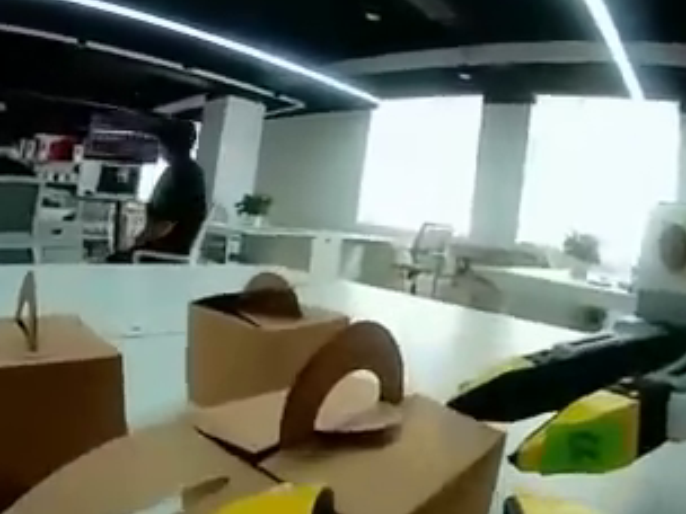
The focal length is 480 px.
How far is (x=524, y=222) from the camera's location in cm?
420.8

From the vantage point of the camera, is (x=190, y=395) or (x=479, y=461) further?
(x=190, y=395)

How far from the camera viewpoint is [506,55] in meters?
3.67

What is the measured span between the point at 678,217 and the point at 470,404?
141 mm

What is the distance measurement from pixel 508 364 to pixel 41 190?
2.62 meters

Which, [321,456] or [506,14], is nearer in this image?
[321,456]

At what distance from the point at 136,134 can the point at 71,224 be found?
2.440 feet

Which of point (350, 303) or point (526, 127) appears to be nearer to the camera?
point (350, 303)

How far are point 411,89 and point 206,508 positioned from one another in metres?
5.16

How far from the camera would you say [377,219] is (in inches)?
201.19

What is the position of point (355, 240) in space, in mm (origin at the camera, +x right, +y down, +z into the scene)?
(118, -159, 4526)

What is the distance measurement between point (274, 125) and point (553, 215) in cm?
358.1

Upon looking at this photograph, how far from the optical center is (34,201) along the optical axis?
2138 mm

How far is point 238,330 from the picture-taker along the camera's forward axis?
333 mm

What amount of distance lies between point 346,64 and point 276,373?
4648 mm

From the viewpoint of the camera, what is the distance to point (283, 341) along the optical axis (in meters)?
0.32

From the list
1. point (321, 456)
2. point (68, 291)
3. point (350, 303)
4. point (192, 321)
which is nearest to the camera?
point (321, 456)

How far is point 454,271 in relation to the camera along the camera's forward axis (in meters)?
4.34

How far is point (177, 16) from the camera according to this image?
347.2 centimetres

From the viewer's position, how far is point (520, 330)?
826mm

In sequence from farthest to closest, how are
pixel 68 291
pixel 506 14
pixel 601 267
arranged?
pixel 506 14, pixel 601 267, pixel 68 291

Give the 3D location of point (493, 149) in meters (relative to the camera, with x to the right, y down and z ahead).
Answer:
(1.450, -1.065, 4.423)

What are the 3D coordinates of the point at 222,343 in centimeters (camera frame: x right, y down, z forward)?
(-9.1, 6.4, 34.4)
